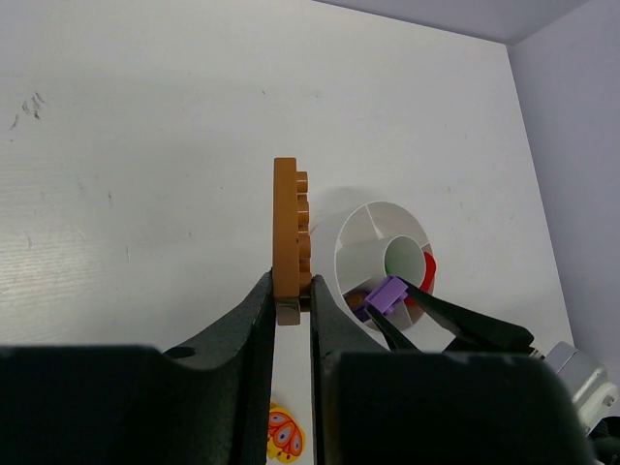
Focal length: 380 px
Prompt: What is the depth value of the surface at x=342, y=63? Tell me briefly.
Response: Somewhere near 55.5 centimeters.

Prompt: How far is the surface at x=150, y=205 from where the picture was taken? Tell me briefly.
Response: Estimated at 39.1 centimeters.

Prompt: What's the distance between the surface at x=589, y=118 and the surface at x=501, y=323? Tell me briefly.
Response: Roughly 68.0 centimeters.

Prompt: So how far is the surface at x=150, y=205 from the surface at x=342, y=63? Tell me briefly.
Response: Close to 34.9 centimeters.

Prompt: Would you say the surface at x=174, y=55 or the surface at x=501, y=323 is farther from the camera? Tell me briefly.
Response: The surface at x=174, y=55 lies farther out.

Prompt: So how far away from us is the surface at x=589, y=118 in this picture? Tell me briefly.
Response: Its depth is about 73.2 centimeters.

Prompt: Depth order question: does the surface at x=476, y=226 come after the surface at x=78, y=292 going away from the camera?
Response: yes

